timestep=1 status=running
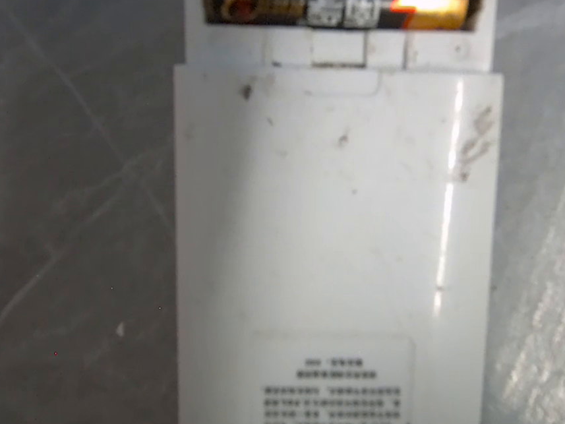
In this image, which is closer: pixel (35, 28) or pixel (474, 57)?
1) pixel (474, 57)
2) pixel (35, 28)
1
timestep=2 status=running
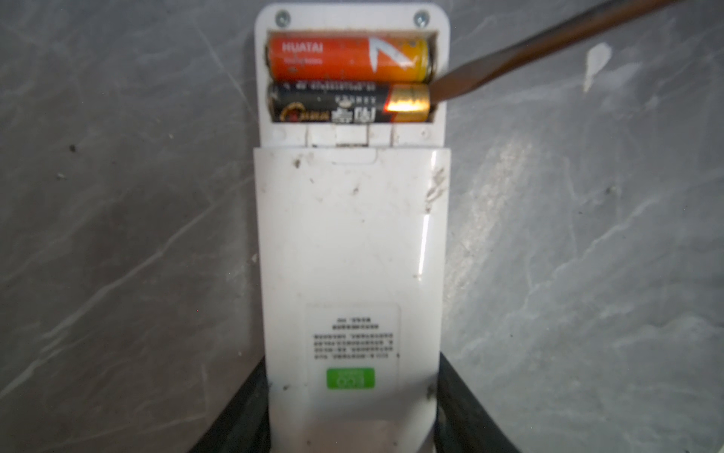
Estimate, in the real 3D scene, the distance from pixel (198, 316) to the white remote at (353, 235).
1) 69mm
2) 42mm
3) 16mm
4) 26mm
1
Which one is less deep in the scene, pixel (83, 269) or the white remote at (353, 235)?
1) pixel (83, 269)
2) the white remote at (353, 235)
2
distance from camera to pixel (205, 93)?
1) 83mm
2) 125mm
1
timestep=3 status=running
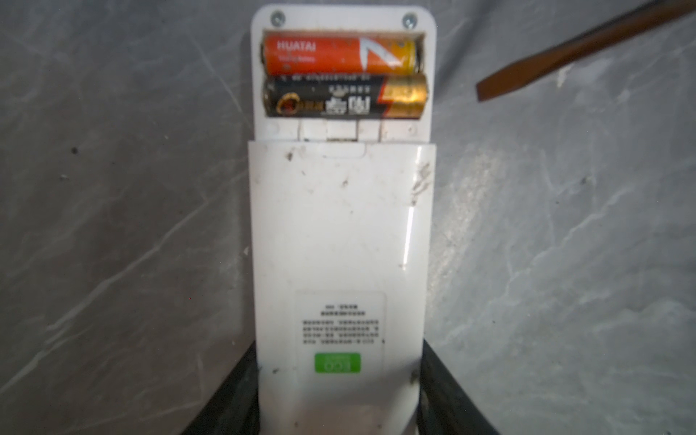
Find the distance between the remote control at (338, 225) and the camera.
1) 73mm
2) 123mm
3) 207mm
1
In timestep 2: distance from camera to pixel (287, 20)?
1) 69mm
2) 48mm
1
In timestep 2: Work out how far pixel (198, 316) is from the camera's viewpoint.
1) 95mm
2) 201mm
1
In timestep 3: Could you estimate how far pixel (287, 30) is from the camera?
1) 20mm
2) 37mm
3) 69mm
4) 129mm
3
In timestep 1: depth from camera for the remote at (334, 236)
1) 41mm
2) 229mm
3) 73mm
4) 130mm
3
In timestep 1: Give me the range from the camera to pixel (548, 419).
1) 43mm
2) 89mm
2
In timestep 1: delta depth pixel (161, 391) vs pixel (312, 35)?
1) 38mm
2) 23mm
1
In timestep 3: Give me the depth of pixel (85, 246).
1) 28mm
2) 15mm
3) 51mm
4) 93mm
4
